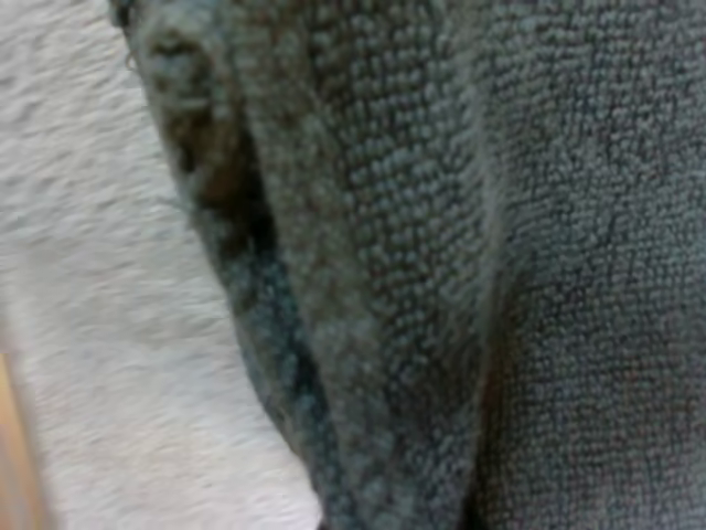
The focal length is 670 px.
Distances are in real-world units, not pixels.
(1) Find the distance between the spot at pixel (149, 383) and the spot at pixel (426, 40).
Solution: It's about 11.4 centimeters.
(2) Which sits closer to the camera, the spot at pixel (676, 243) or the spot at pixel (83, 257), in this frame?
Solution: It's the spot at pixel (676, 243).
(3) Give an estimate of the distance between the spot at pixel (682, 209) and the spot at pixel (676, 243).
Solution: It comes to 0.6 centimeters.
(4) The spot at pixel (682, 209) — depth?
Solution: That's 12.7 centimeters.
(5) How far into the scene is the spot at pixel (585, 60), counting from the camera?
Solution: Depth: 11.7 centimeters.
(6) Is the spot at pixel (60, 192) less than 20 centimeters out from the lens? Yes or no?
Solution: Yes
